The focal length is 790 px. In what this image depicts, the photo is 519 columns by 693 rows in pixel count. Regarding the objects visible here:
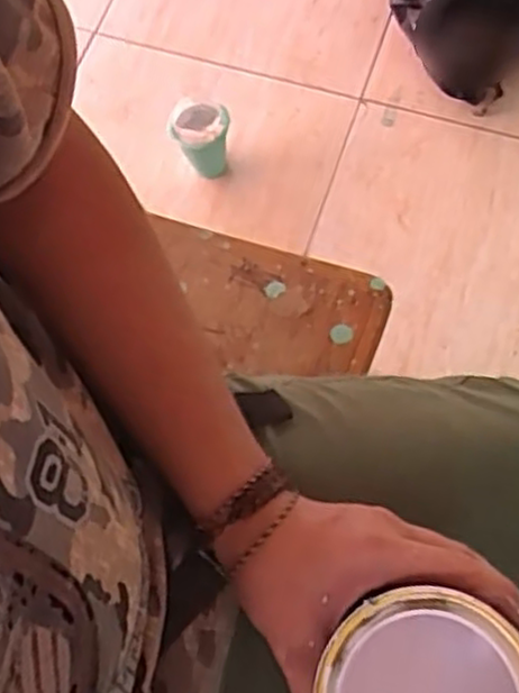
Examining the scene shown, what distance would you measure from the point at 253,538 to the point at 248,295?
268 mm

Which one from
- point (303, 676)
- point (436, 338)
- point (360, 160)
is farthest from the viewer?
point (360, 160)

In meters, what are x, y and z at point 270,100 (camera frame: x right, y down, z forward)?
(0.017, -0.353, 1.130)

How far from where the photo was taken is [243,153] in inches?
42.82

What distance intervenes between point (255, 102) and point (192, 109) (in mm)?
149

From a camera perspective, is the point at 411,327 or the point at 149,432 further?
the point at 411,327

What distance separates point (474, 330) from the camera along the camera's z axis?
967 mm

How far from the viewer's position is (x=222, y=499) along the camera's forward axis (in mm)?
383

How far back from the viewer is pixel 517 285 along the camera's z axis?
98.1 cm

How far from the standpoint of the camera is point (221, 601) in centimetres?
40.3

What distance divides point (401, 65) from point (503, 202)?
25.7cm

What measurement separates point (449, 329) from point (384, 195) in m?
0.200

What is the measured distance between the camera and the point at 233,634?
0.404 m

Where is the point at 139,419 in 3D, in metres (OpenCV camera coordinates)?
(-0.056, 0.034, 0.379)

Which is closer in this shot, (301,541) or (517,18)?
(301,541)

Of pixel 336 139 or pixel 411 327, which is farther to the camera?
pixel 336 139

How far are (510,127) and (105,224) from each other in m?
0.848

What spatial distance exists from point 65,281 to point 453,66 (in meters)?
0.886

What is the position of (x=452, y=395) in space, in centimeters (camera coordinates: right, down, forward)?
(12.6, 3.2, 50.7)

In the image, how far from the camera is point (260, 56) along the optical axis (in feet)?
3.793

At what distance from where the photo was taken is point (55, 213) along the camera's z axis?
35.4cm

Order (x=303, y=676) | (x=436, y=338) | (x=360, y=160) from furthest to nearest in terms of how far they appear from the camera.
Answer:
(x=360, y=160) → (x=436, y=338) → (x=303, y=676)

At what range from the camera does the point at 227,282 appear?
2.033 feet
